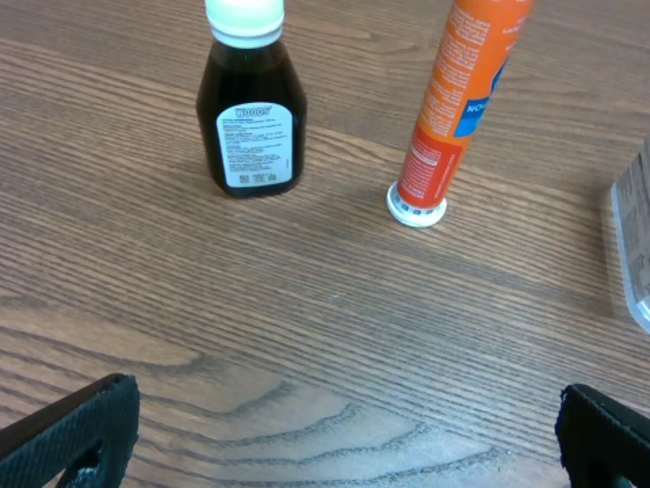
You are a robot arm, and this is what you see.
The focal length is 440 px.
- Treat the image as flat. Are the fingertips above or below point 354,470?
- above
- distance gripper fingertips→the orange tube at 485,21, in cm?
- 13.5 cm
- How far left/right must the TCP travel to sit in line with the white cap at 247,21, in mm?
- 38 mm to the left
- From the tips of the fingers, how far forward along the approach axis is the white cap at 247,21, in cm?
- 11.6 cm
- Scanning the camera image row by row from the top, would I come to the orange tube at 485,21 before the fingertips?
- yes
